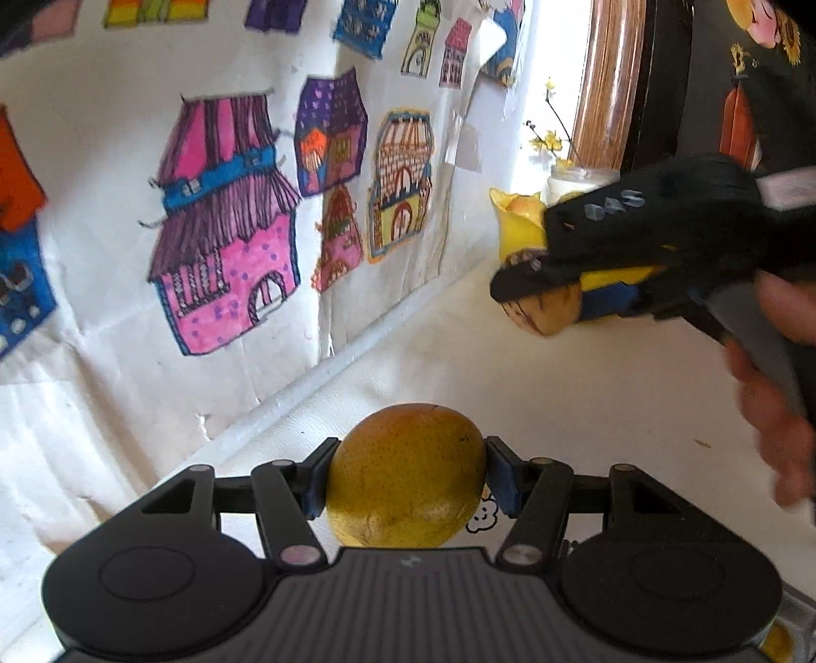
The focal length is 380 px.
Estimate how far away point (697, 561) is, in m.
0.05
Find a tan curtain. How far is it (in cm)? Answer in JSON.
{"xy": [609, 82], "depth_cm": 34.9}
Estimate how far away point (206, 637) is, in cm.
3.6
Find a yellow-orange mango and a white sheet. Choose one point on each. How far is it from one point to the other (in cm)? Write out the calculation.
Yellow-orange mango: pixel (405, 474), depth ≈ 10.3 cm
White sheet: pixel (127, 383), depth ≈ 12.0 cm
Offset in the image plane ≈ 11.4 cm
Depth offset = 12.0 - 10.3 = 1.7 cm
Total distance = sqrt(offset in the image plane^2 + depth offset^2) = sqrt(11.4^2 + 1.7^2) = 11.5 cm
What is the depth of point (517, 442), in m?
0.24
